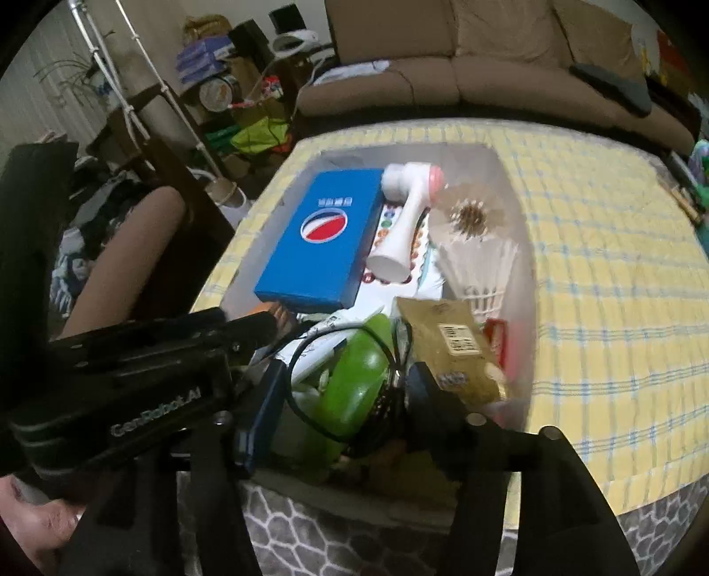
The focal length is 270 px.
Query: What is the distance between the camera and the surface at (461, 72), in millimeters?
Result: 653
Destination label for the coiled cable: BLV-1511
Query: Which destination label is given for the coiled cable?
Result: The coiled cable's destination label is BLV-1511.
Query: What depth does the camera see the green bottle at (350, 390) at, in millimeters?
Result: 152
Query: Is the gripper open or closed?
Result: The gripper is open.
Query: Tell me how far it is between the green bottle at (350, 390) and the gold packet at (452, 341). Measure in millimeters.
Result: 64
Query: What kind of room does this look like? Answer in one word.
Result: Livingroom
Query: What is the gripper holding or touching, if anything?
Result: It appears to be around a coiled black cable, but it isn't clear whether the jaws are touching it.
